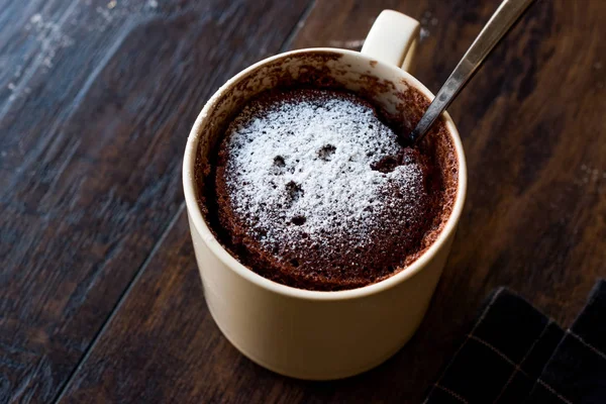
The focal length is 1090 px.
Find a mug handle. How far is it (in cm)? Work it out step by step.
Pixel: (393, 38)
Endpoints: (377, 59), (409, 17)
Span in pixels = sqrt((409 - 377)^2 + (59 - 17)^2) = 53 px
True span: about 1.7 cm
Depth = focal length * true span / span in pixels = 1090 * 1.7 / 53 = 35.0 cm
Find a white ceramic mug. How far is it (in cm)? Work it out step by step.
Pixel: (316, 313)
Endpoints: (304, 377), (337, 49)
Span in pixels = sqrt((337 - 304)^2 + (377 - 49)^2) = 330 px
True span: about 10.2 cm
Depth = focal length * true span / span in pixels = 1090 * 10.2 / 330 = 33.7 cm
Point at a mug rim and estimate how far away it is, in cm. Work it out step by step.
Pixel: (305, 292)
Endpoints: (184, 185), (463, 205)
Span in pixels = sqrt((463 - 184)^2 + (205 - 185)^2) = 280 px
True span: about 8.1 cm
Depth = focal length * true span / span in pixels = 1090 * 8.1 / 280 = 31.5 cm
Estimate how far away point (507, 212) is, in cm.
40.2
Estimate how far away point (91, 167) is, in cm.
40.6
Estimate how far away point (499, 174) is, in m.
0.408
